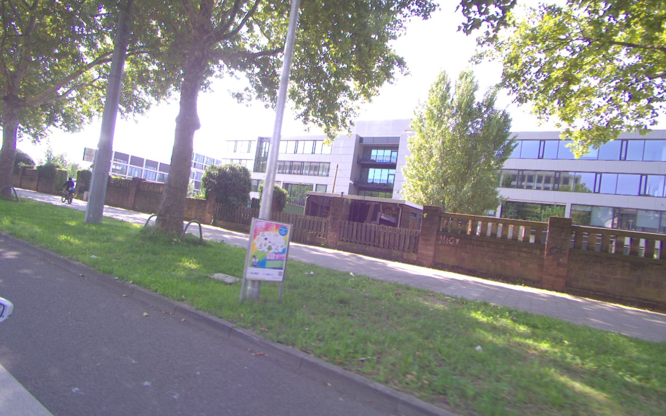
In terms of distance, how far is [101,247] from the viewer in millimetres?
7723

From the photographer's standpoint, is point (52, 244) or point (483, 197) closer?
point (52, 244)

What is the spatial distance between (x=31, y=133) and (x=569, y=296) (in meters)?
51.7

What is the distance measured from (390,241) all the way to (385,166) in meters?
42.6

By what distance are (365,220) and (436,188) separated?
43.4ft

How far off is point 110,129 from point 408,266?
41.8 feet

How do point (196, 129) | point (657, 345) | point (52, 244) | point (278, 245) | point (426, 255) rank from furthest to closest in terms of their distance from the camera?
1. point (426, 255)
2. point (196, 129)
3. point (52, 244)
4. point (657, 345)
5. point (278, 245)

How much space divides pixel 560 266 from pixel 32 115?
3728cm

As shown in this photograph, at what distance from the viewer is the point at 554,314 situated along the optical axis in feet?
25.6

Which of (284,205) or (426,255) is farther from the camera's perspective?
(284,205)

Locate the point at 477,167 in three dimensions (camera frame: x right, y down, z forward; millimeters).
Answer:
(10352, -3462, 24868)

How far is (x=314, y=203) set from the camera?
64.0 feet

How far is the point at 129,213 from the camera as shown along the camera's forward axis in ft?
74.3

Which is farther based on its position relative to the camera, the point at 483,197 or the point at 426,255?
the point at 483,197

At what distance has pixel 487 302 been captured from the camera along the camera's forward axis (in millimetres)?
7925

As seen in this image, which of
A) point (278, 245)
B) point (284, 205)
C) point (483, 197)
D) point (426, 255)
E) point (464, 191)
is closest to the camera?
point (278, 245)

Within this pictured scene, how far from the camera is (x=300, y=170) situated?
229 ft

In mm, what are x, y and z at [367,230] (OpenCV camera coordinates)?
(1583, 590, 16217)

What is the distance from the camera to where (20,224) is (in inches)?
365

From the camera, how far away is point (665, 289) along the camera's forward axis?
35.6ft

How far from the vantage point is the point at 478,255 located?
13.8 metres

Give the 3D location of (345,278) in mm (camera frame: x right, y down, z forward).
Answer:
(281, 1490, 8647)

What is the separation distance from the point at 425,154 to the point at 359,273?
699 inches
